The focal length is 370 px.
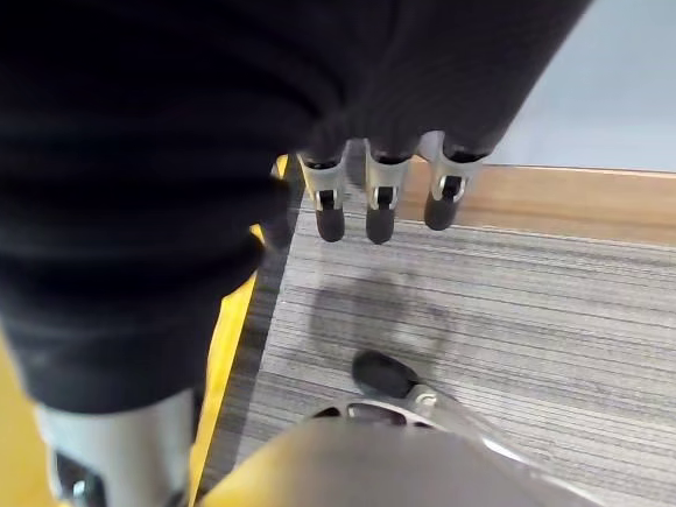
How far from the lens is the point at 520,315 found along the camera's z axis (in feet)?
1.805

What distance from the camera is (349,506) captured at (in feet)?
0.280

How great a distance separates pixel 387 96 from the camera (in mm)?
93

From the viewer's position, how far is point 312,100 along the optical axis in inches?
2.98

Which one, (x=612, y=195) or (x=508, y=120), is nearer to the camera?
(x=508, y=120)

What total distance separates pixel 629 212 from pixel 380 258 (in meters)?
0.335

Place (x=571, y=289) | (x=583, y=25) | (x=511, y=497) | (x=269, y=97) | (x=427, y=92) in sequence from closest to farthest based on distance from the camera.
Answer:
(x=269, y=97) < (x=427, y=92) < (x=511, y=497) < (x=583, y=25) < (x=571, y=289)

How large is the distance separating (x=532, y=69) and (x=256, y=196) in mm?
70

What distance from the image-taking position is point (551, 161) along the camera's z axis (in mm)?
420

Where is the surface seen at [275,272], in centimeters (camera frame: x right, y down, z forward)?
(-11.6, 3.5, 67.0)

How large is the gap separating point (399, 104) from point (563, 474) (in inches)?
22.96

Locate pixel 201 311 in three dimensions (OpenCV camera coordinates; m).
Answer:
(-0.026, 0.011, 0.068)

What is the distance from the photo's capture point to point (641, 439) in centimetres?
47.4

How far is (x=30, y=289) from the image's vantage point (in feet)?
0.173

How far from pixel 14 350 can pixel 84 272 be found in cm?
2.1

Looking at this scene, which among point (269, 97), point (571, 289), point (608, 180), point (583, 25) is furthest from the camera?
point (571, 289)

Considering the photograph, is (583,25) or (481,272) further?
(481,272)

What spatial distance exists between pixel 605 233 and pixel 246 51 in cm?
62.3

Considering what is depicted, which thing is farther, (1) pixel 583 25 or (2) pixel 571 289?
(2) pixel 571 289

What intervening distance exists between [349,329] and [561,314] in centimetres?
31.4

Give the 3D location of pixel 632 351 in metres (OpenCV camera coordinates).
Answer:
(0.400, 0.134, 0.505)

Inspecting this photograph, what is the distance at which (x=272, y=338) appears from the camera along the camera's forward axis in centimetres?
63.7

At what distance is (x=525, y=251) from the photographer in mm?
572
